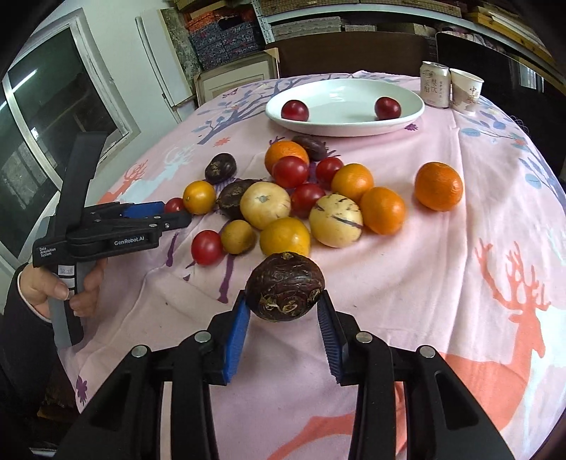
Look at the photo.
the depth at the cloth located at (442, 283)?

about 12.1 centimeters

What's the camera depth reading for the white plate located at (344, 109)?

about 30.2 centimeters

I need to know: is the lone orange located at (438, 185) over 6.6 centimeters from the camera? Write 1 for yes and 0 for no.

1

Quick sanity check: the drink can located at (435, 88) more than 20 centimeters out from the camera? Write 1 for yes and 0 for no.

1

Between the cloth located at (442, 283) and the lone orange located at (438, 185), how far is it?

about 7.6 centimeters

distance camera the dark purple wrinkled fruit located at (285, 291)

about 10.3 centimeters

